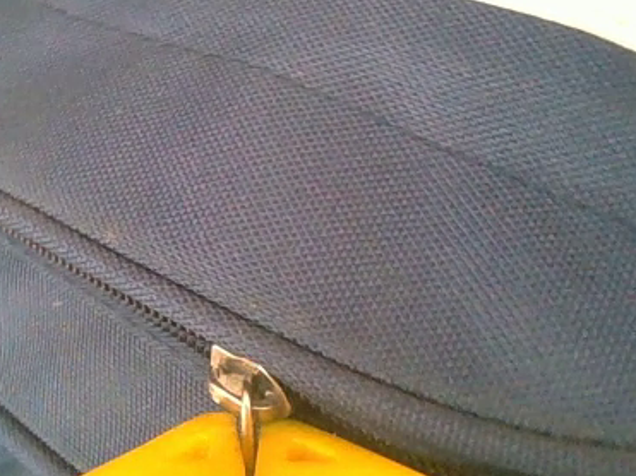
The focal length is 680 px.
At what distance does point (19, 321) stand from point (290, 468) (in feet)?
0.213

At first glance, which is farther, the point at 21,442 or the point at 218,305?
the point at 21,442

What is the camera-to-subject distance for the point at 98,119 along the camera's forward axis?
0.107 m

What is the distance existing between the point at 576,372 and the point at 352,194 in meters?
0.035

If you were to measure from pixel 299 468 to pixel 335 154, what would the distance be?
0.138 feet

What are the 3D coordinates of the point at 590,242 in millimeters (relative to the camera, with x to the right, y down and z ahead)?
(33, 0, 88)

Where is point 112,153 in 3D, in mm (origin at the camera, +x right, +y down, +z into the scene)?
(-33, -13, 104)

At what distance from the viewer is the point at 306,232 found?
0.094 meters

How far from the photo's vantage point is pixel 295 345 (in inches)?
3.53

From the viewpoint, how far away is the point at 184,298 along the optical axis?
0.309ft

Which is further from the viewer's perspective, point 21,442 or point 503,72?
point 21,442

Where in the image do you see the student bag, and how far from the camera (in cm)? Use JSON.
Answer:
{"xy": [376, 148], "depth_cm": 9.4}

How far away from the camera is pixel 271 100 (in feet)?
0.327

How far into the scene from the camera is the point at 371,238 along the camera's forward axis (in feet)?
0.301

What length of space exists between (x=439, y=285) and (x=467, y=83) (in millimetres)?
28

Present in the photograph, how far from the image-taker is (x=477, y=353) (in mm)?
86

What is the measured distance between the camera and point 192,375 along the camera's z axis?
3.97 inches

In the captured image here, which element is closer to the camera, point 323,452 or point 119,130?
point 323,452
